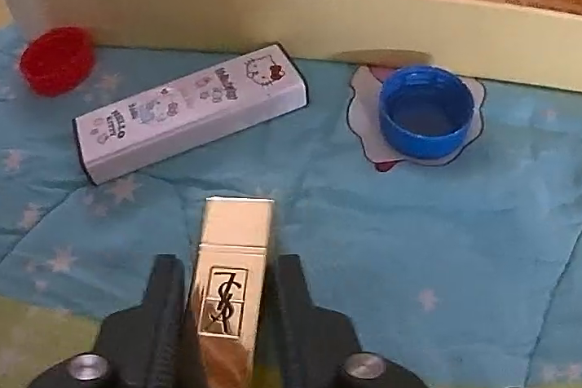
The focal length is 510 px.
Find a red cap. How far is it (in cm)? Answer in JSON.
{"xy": [55, 61], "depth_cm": 19.5}
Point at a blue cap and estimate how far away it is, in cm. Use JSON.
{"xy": [426, 114], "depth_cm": 14.9}
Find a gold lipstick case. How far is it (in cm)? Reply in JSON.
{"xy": [229, 308], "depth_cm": 11.1}
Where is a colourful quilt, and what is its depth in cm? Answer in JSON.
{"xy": [526, 235], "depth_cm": 12.2}
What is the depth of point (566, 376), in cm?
9.6
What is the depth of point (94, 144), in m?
0.157
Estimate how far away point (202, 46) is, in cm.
19.0
